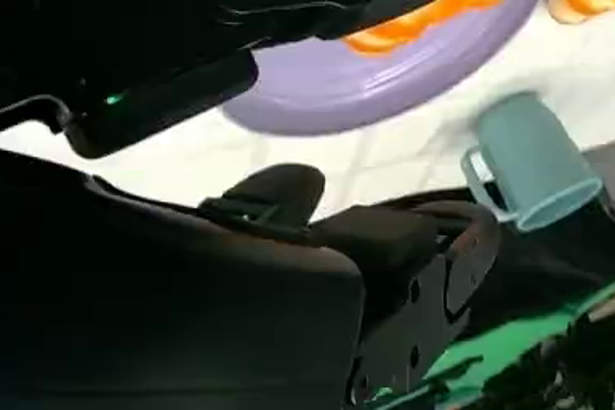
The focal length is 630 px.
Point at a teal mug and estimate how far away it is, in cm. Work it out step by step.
Position in the image: (542, 173)
Edge pixels: (484, 112), (558, 218)
Span in the image = √((558 − 484)² + (218 − 112)²) = 129 px
Actual span ≈ 10.9 cm
Distance = focal length × actual span / span in the image = 630 × 10.9 / 129 = 53.2 cm
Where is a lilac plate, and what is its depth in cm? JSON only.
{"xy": [317, 87], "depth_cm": 36.9}
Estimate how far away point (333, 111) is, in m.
0.386
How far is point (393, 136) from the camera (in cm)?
49.1
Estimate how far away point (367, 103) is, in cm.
39.5
